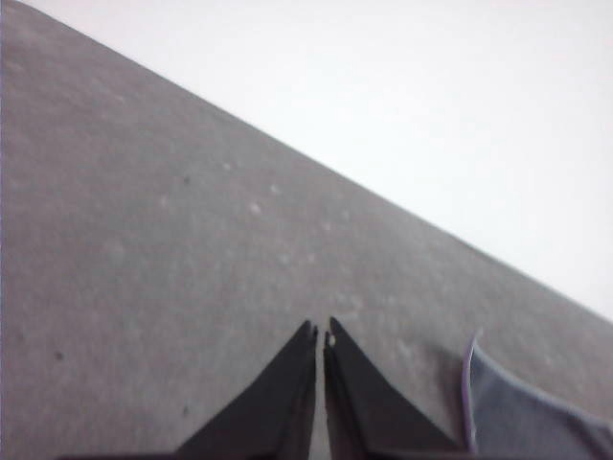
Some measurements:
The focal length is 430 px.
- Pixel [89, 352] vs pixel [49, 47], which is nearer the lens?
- Pixel [89, 352].
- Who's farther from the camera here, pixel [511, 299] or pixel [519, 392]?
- Pixel [511, 299].
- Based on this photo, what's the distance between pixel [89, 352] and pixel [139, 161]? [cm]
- Approximately 24.3 cm.
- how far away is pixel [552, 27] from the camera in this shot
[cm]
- Approximately 63.4 cm.
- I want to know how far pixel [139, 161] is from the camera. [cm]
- Approximately 43.9 cm.
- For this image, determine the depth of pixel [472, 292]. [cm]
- Approximately 62.8 cm.
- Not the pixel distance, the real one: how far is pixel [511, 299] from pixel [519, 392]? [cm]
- Approximately 25.7 cm.
